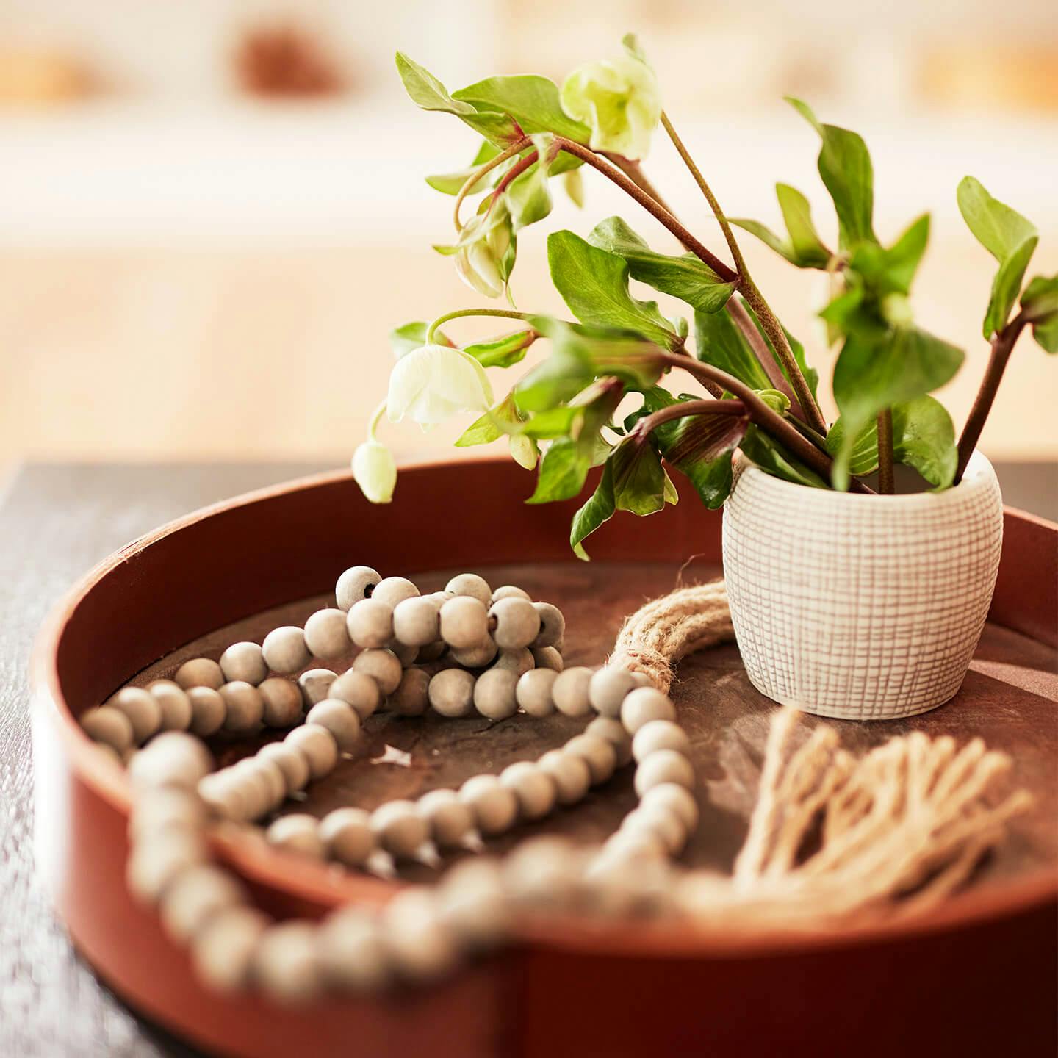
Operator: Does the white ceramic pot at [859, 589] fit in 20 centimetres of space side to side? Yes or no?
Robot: Yes
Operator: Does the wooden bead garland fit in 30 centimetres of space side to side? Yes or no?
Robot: Yes
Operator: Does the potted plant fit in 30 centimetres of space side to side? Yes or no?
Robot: Yes
